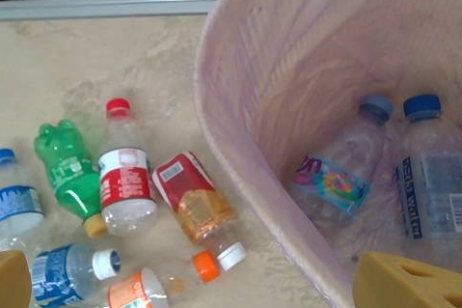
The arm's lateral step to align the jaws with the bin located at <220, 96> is 0.014m right.
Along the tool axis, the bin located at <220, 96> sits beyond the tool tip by 0.108m.
